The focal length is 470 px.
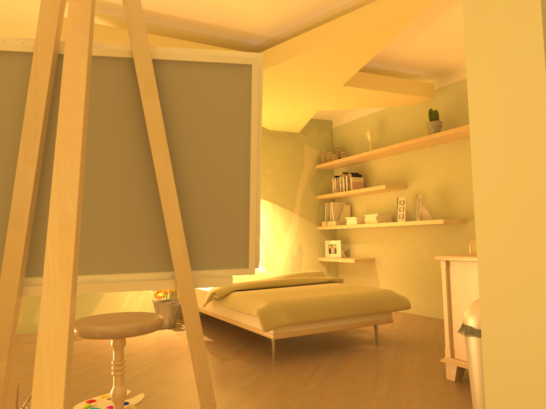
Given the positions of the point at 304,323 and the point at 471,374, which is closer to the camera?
the point at 471,374

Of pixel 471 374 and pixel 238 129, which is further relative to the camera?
pixel 471 374

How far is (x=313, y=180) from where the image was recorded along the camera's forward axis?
615 centimetres

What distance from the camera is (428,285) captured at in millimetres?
4835

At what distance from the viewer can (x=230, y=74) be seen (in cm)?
147

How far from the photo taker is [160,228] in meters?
1.50

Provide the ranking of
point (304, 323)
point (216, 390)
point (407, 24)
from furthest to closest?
point (304, 323)
point (407, 24)
point (216, 390)

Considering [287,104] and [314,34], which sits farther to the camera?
[287,104]

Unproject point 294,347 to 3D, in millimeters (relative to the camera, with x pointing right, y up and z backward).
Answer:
(167, -1105, -3651)

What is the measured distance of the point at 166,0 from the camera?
10.0 feet

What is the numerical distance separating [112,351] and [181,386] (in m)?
1.17

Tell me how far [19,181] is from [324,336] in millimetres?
3174

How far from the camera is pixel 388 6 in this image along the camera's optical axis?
287cm

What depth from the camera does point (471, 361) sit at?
87.1 inches

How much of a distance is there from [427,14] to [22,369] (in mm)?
3740

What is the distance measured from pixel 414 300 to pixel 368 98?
2.17 m

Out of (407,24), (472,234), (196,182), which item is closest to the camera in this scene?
(196,182)

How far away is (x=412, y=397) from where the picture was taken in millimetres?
2473

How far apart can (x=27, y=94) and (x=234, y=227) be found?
0.71 metres

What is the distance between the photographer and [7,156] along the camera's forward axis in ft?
4.49

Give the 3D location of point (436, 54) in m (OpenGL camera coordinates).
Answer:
(1.42, 1.30, -4.11)

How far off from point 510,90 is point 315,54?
1774mm

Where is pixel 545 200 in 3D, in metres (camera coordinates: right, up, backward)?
(0.99, 0.01, -1.71)
